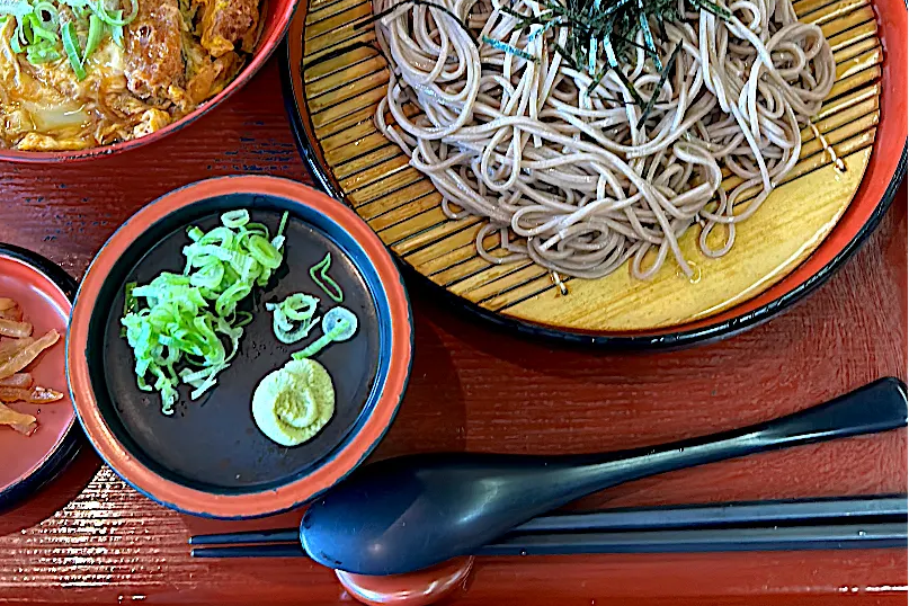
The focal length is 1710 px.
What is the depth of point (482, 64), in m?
0.707
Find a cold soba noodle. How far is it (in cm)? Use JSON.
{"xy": [596, 60], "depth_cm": 68.8}
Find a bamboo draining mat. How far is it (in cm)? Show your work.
Position in the image: (417, 203)
Opposite edges: (304, 39), (874, 118)
Span in pixels = √((874 - 304)² + (118 - 39)²) = 575 px
True span ≈ 23.4 cm
Depth = focal length · true span / span in pixels = 1710 · 23.4 / 575 = 69.6 cm
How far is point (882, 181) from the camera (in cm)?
66.9
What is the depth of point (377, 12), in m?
0.709
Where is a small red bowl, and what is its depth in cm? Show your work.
Position in the image: (222, 420)
Opposite edges: (109, 462), (380, 243)
Span in pixels = √((380 - 109)² + (462 - 243)²) = 348 px
True span ≈ 12.4 cm
Depth = focal length · true span / span in pixels = 1710 · 12.4 / 348 = 60.9 cm
